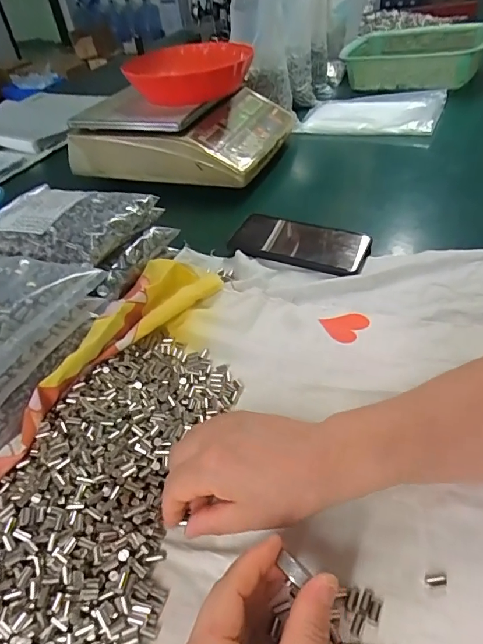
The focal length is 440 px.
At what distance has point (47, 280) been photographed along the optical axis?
0.373m

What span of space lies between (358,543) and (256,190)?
544mm

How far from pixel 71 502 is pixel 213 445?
11.4cm

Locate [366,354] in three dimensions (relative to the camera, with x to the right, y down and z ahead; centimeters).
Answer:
(11.4, 2.9, 39.7)

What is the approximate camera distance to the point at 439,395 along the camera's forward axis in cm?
28.2

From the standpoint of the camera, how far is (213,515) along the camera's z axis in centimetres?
27.4

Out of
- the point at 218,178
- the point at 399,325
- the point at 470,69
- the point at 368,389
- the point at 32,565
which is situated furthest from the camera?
the point at 470,69

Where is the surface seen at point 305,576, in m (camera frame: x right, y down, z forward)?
(0.032, 0.128, 0.221)

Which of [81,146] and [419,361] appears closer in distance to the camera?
[419,361]

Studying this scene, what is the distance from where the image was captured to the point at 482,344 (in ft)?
1.260

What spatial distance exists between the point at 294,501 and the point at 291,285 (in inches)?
10.42

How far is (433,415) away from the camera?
273 millimetres

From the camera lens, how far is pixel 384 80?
3.084ft

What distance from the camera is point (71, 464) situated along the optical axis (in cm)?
31.4

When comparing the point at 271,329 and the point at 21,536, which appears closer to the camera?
the point at 21,536

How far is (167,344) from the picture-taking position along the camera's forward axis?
43.6 centimetres

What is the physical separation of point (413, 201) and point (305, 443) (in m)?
0.456

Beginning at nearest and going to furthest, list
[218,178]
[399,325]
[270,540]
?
[270,540] < [399,325] < [218,178]

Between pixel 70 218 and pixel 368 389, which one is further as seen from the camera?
pixel 70 218

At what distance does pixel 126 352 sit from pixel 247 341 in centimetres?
11.7

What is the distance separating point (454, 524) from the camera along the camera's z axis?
0.278 m

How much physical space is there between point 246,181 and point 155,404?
391 millimetres

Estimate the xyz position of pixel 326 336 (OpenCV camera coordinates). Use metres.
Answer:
(0.082, 0.014, 0.421)
